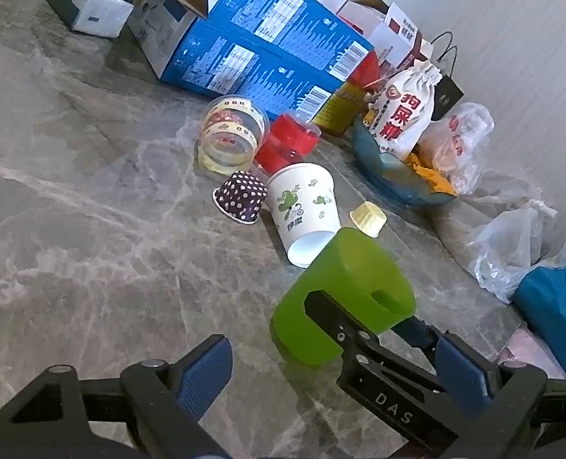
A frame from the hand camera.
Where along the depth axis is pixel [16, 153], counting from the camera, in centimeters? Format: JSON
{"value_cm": 26.6}
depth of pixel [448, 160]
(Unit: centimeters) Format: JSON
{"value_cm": 72.7}
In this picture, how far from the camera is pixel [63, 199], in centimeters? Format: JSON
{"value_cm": 26.7}
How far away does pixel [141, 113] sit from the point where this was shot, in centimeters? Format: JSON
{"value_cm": 43.1}
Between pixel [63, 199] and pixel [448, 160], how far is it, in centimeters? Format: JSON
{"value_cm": 65.2}
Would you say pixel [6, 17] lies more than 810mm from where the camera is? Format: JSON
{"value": false}
